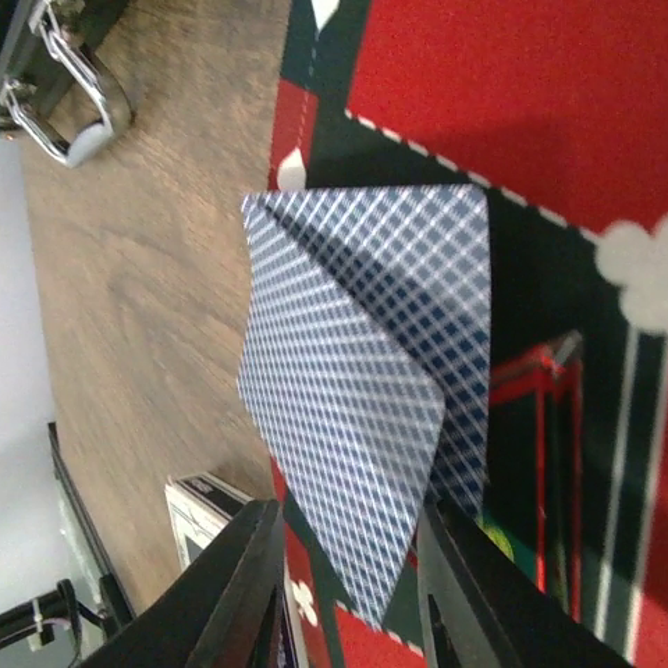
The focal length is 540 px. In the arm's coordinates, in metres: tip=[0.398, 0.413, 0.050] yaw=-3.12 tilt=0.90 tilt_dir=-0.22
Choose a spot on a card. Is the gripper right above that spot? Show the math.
Card: pixel (199, 514)
Going straight down, the gripper lands at: (393, 509)
Gap right in the image ≈ -0.101 m
Gap up in the image ≈ -0.054 m
Image right, in the arm's axes = (cos(yaw), sin(yaw)) = (cos(-3.12), sin(-3.12)) = (-1.000, -0.022)
Image up, in the arm's axes = (-sin(yaw), cos(yaw)) = (0.022, -1.000)
Move = gap right × image right + gap up × image up = -0.101 × (-1.000, -0.022) + (-0.054) × (0.022, -1.000) = (0.100, 0.056) m
New position = tip + move = (0.398, 0.413) + (0.100, 0.056) = (0.498, 0.469) m
Length of the move = √(0.100² + 0.056²) = 0.115 m
Lined up (within 0.02 m)? 0.115 ≥ 0.02, so no
